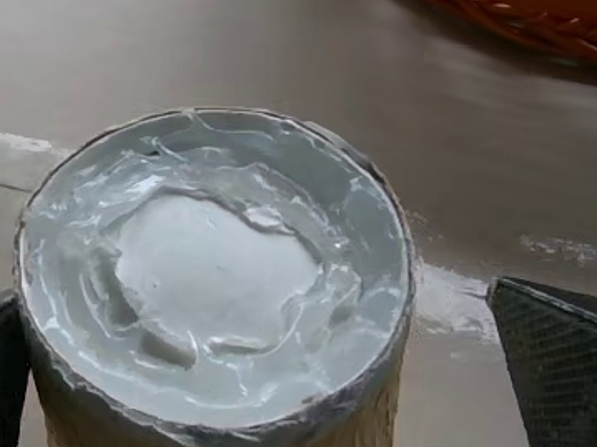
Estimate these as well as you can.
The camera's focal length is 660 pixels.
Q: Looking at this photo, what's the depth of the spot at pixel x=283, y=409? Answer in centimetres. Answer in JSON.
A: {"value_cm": 7.1}
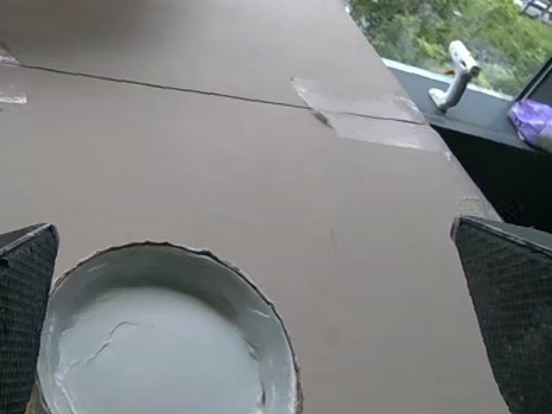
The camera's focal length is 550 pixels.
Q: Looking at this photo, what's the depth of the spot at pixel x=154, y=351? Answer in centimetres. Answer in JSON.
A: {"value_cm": 11.7}
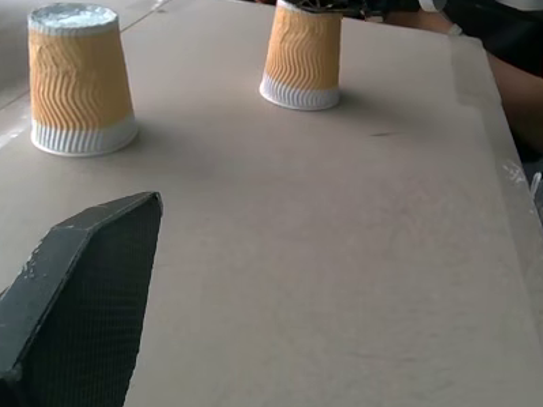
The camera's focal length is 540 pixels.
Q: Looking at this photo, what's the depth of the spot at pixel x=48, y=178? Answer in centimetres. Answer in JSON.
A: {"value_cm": 33.0}
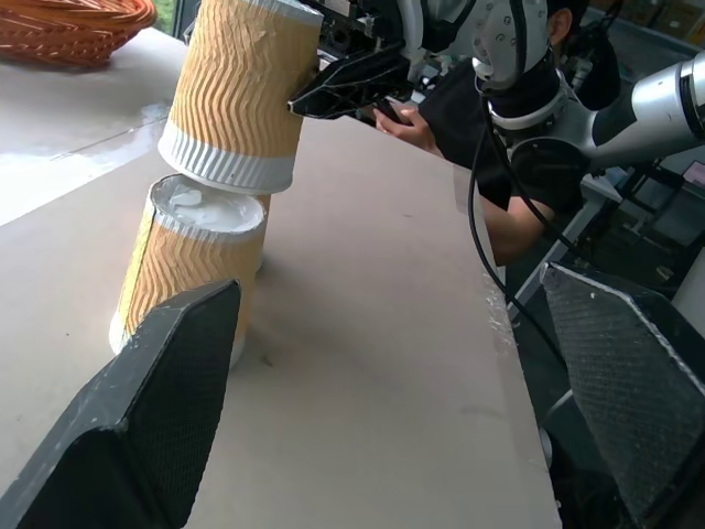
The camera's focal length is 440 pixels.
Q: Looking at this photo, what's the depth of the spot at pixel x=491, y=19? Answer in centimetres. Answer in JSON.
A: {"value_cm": 29.3}
